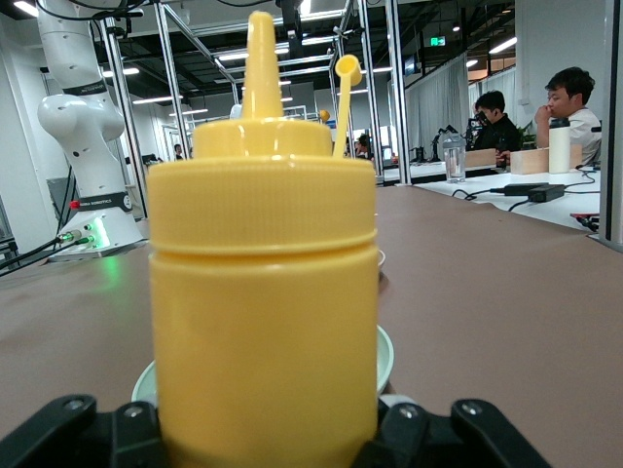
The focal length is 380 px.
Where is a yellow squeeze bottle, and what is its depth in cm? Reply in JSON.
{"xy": [265, 273], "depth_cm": 8.0}
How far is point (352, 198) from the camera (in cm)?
9.0
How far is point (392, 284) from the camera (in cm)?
49.8
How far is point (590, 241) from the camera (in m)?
0.563
